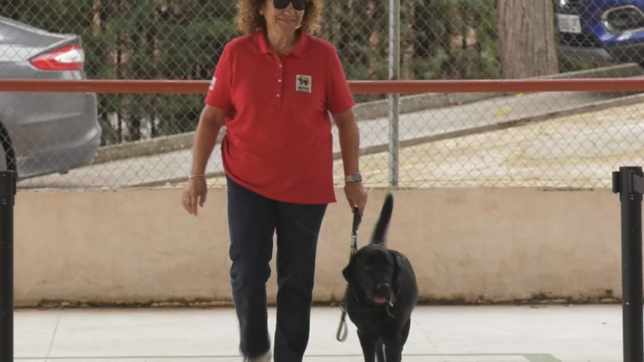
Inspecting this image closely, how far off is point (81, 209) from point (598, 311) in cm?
288

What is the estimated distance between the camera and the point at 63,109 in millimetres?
16763

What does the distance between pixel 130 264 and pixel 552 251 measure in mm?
2353

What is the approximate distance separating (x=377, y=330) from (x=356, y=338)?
115 inches

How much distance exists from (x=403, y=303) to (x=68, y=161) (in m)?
6.00

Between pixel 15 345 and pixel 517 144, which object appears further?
pixel 517 144

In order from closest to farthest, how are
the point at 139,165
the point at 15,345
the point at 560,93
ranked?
the point at 15,345 < the point at 139,165 < the point at 560,93

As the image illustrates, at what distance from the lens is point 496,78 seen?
1991 cm

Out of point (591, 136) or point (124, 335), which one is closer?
point (124, 335)

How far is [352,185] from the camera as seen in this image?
10.7 m

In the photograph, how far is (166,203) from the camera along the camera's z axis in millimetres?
14850

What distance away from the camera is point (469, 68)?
63.8ft

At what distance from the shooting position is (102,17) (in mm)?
16560

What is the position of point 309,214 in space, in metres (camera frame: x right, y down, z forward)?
(-0.05, 0.13, 10.58)

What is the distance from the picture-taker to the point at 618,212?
15.0 meters

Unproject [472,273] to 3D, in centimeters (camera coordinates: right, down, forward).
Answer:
(84, 52, 1510)

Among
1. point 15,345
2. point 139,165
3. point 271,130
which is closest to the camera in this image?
point 271,130

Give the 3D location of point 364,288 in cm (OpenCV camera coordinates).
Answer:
(16, 40, 1017)

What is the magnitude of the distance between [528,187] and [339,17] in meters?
2.52

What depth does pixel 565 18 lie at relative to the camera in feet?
64.3

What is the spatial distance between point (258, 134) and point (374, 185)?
5.63 meters

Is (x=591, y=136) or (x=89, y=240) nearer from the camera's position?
(x=89, y=240)

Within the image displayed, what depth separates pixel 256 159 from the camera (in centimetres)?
1044
